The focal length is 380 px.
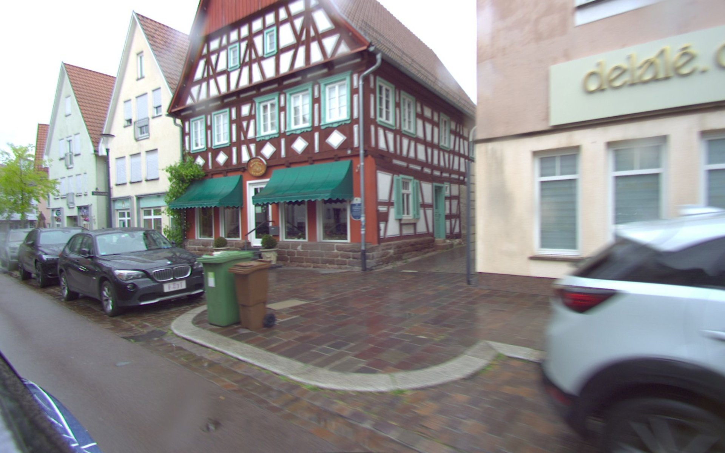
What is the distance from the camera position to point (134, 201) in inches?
772

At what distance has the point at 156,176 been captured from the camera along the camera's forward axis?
1841 centimetres

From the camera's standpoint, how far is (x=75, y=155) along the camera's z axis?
86.2ft

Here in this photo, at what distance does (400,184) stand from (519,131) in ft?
17.5

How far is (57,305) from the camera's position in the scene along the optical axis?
25.0 ft

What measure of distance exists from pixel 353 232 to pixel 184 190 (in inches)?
286

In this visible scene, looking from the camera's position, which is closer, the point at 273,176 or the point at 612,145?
the point at 612,145

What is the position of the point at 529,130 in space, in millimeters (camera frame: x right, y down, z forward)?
(3085, -1646, 6713)

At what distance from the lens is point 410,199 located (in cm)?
1273

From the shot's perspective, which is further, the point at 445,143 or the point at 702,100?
the point at 445,143

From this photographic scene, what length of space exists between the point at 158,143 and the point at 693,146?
19.4m

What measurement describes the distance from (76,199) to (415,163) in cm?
2543

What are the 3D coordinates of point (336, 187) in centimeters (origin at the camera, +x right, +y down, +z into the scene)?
(-56, -100, 1021)

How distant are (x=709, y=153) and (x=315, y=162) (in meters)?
8.94

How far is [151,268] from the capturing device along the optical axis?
6.66 m

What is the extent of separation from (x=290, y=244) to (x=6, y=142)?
1848 centimetres

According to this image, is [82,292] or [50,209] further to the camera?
[50,209]

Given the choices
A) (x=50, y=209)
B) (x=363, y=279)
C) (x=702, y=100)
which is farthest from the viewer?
(x=50, y=209)

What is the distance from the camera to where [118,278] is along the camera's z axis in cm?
656

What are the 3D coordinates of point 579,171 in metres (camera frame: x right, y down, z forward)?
(3.81, -0.89, 6.43)

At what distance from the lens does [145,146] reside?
18879mm

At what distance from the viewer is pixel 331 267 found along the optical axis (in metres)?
11.1

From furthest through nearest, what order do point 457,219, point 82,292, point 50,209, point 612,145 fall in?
point 50,209 → point 457,219 → point 82,292 → point 612,145
